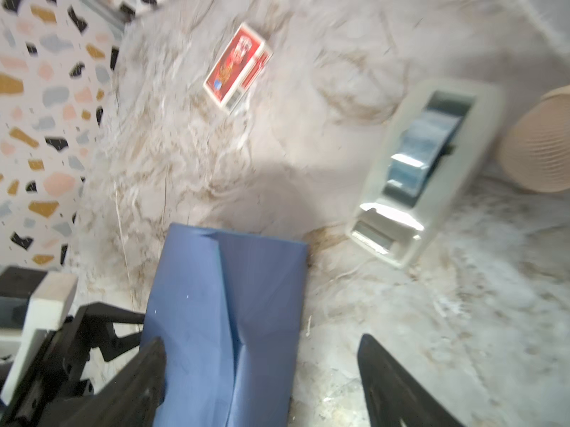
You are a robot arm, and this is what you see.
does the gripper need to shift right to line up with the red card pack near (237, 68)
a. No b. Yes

a.

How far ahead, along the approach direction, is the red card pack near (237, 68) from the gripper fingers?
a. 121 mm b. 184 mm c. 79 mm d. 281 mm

d.

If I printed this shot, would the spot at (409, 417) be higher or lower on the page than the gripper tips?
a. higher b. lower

b.

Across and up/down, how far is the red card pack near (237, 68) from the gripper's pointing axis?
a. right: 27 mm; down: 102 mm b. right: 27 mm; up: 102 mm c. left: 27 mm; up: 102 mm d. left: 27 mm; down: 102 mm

c.

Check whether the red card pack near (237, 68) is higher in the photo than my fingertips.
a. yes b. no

a.

